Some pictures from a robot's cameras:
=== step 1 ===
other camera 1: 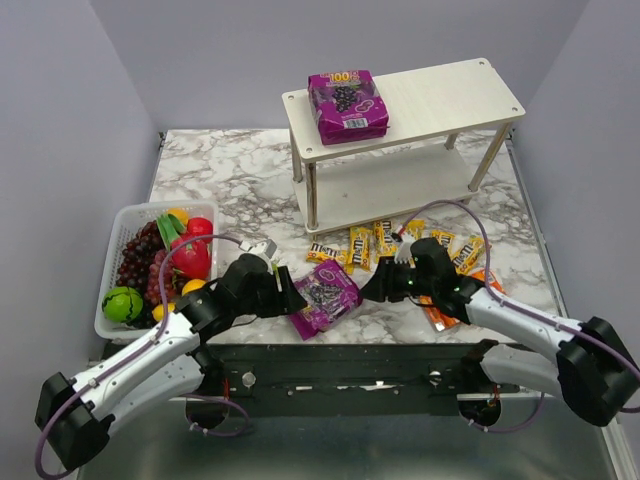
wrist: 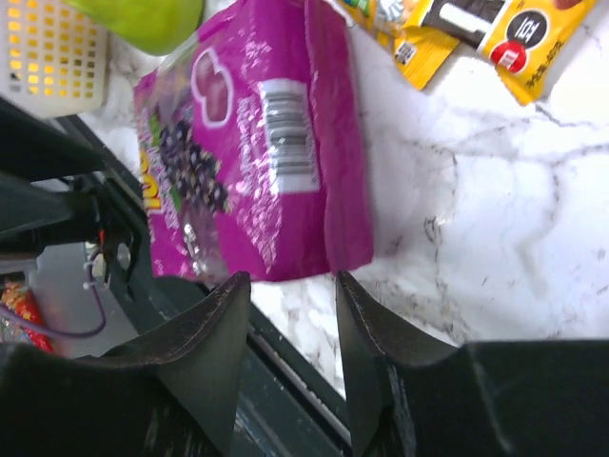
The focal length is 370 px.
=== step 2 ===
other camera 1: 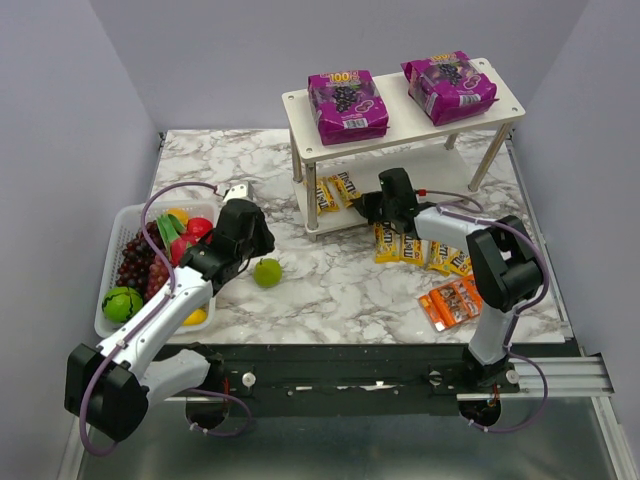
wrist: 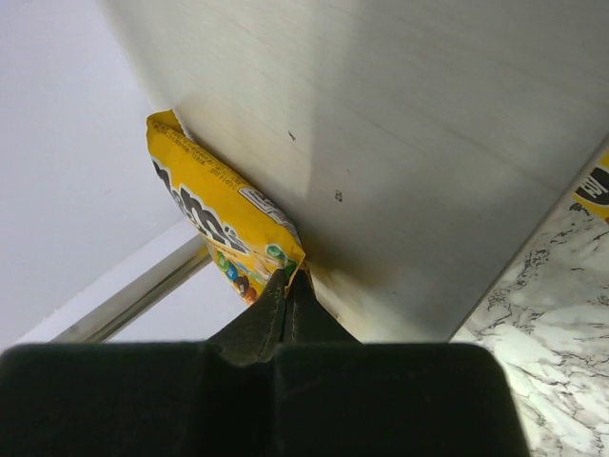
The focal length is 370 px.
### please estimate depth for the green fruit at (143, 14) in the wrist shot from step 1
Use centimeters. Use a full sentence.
The distance between the lens and the green fruit at (143, 14) in the wrist shot from step 1 is 25.4 centimetres.

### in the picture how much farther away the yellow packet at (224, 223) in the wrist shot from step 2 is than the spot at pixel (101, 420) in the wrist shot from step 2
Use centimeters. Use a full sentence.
The difference in camera distance, the yellow packet at (224, 223) in the wrist shot from step 2 minus the spot at pixel (101, 420) in the wrist shot from step 2, is 11.4 centimetres.

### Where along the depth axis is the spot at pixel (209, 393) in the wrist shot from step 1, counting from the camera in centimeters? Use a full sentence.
The spot at pixel (209, 393) in the wrist shot from step 1 appears at a camera distance of 8.4 centimetres.

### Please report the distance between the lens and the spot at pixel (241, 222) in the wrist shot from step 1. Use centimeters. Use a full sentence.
The spot at pixel (241, 222) in the wrist shot from step 1 lies at roughly 16.4 centimetres from the camera.

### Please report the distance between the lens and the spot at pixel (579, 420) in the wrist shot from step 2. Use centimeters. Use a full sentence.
From where the picture was taken, the spot at pixel (579, 420) in the wrist shot from step 2 is about 20.0 centimetres away.

